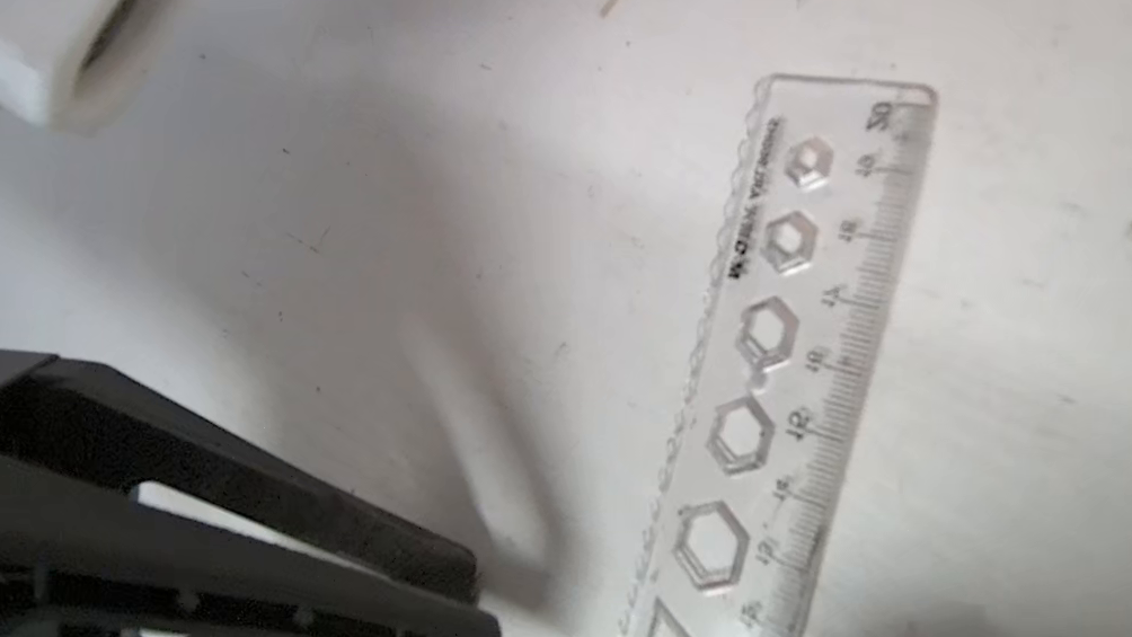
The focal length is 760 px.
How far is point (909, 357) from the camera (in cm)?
11.1
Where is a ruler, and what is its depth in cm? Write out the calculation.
Position in the image: (825, 187)
Edges: (658, 484), (830, 528)
Apparent span = √((830 - 658)² + (528 - 484)²) = 178 px
Real span ≈ 2.9 cm
Distance = focal length × real span / apparent span = 760 × 2.9 / 178 = 12.4 cm
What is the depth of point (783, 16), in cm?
12.7
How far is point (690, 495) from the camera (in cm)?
12.5
